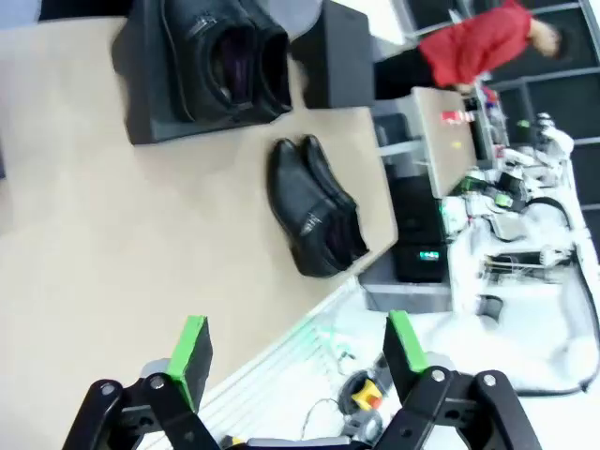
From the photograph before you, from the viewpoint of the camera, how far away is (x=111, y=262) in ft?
1.272

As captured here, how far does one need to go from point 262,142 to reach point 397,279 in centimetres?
248.1

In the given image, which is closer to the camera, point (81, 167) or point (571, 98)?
point (81, 167)

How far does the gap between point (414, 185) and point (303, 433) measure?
1.646 meters

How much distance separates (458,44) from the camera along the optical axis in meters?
1.526

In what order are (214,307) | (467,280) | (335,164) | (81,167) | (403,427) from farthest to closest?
(467,280) > (335,164) > (214,307) > (81,167) > (403,427)

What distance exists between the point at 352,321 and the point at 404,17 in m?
4.632

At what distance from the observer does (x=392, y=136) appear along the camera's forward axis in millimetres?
2412

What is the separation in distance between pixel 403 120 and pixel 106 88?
2.469 m

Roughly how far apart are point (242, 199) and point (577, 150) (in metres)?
4.357

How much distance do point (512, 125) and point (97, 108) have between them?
4.485 meters

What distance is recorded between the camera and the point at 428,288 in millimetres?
2009

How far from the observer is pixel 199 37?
32.7cm

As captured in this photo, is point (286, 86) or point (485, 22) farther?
point (485, 22)

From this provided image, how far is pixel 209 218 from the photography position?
1.674 ft

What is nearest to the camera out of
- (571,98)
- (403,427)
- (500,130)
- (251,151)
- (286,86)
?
(403,427)

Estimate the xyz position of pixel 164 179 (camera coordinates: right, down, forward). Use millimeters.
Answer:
(-191, -72, 454)

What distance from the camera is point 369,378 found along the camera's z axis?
1009 millimetres

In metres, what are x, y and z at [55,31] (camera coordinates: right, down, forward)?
(-0.333, -0.272, 0.319)

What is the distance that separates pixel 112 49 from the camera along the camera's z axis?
0.386 meters

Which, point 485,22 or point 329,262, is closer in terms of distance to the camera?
point 329,262

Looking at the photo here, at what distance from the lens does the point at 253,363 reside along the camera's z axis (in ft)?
2.397

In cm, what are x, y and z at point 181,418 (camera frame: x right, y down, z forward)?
(-3.6, 5.7, 8.8)
